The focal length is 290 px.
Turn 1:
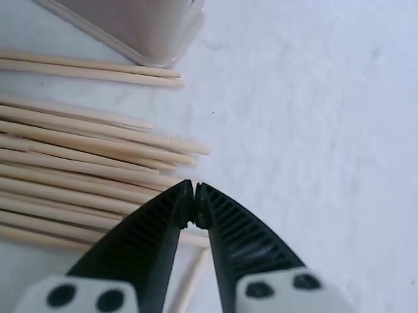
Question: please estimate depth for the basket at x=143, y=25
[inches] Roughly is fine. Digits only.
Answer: 6

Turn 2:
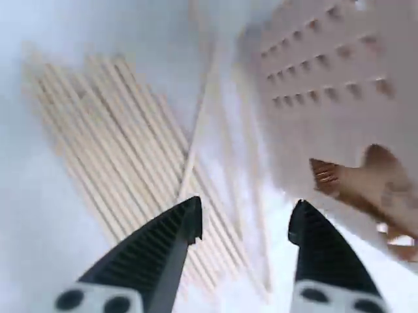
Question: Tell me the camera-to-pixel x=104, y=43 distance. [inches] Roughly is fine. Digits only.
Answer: 8

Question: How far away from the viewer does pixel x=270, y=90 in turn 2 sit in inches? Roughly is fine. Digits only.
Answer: 8

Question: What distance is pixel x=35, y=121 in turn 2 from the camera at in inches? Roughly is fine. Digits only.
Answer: 8

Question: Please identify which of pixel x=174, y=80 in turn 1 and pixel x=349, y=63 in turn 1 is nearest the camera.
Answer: pixel x=174, y=80 in turn 1

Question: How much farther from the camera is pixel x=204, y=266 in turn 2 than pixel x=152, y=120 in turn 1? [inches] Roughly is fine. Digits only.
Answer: 2

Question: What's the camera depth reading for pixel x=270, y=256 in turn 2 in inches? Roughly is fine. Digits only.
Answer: 10

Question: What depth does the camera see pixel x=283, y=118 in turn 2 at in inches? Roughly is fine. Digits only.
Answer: 8

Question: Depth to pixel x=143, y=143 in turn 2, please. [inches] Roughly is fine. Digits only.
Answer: 8

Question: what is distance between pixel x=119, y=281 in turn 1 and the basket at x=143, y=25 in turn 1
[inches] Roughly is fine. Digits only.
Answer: 5

